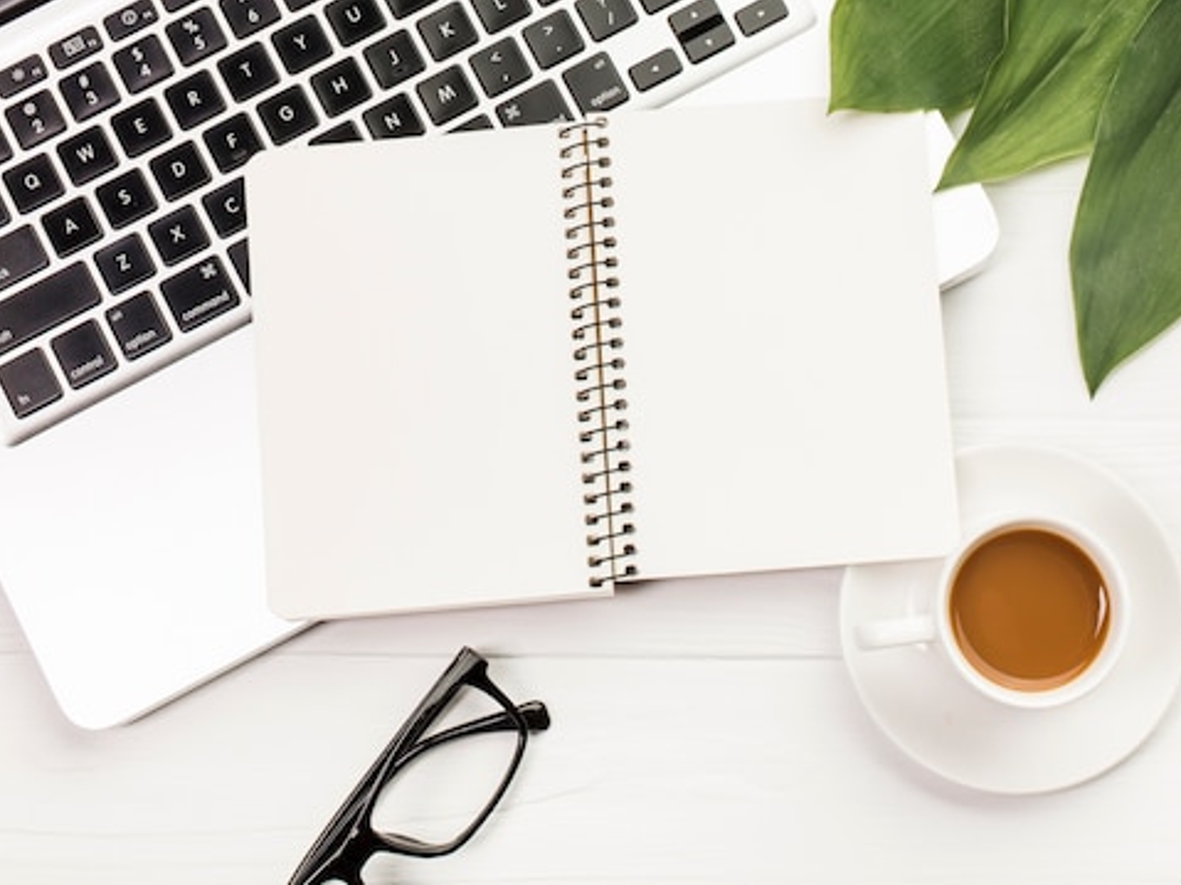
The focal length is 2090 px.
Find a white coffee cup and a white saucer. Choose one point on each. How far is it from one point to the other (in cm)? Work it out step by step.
White coffee cup: at (1021, 612), depth ≈ 66.9 cm
White saucer: at (989, 723), depth ≈ 66.9 cm
Offset in the image plane ≈ 3.7 cm
Depth offset = 66.9 - 66.9 = 0.0 cm
Distance = sqrt(offset in the image plane^2 + depth offset^2) = sqrt(3.7^2 + 0.0^2) = 3.7 cm
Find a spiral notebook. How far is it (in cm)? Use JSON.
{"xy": [595, 356], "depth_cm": 65.1}
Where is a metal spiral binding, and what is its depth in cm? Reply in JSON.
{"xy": [597, 351], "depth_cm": 65.2}
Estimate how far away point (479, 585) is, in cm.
64.5
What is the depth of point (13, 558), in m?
0.657
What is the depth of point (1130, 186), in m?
0.630
